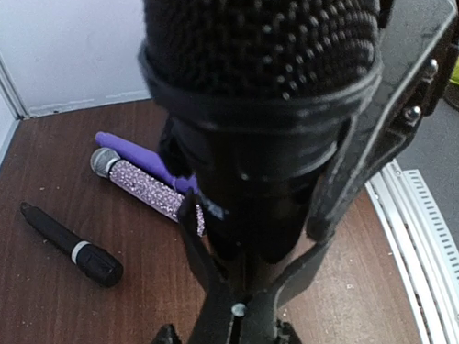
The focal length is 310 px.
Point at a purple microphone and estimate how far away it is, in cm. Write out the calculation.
Location: (108, 165)
Edges: (130, 194), (144, 172)
Size in the image = sqrt((144 - 130)^2 + (194 - 172)^2) = 26 px
Actual size: about 4.0 cm
Depth = focal length * actual size / size in the image = 310 * 4.0 / 26 = 47.7 cm
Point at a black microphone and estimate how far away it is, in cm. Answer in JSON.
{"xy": [260, 60], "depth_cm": 5.3}
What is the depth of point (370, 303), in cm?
37.0
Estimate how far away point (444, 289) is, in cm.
36.7
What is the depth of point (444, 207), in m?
0.454
